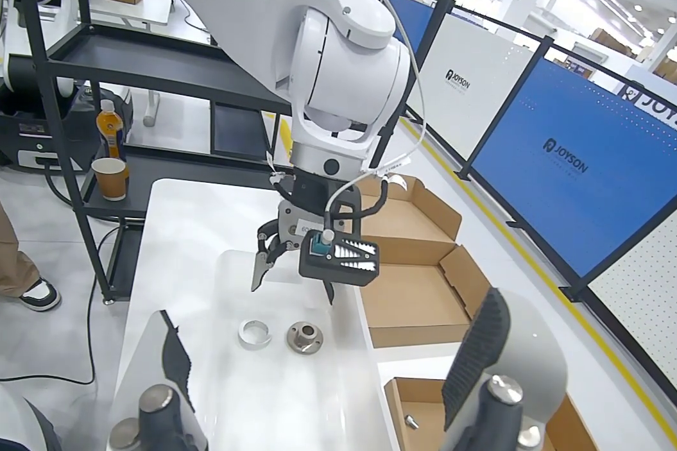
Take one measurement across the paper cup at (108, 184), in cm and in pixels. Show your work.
Real size ≈ 10.8 cm
Opposite edges: (108, 157), (109, 200)
Size in pixels = √((109 - 108)² + (200 - 157)²) = 43 px
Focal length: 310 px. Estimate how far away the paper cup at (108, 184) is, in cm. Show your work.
Depth = focal length × real size / size in pixels = 310 × 10.8 / 43 = 77.9 cm
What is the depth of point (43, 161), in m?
1.186
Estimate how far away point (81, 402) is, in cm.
78.5
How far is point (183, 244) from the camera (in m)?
0.516
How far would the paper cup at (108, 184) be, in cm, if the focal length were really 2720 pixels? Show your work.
Depth = focal length × real size / size in pixels = 2720 × 10.8 / 43 = 683.2 cm
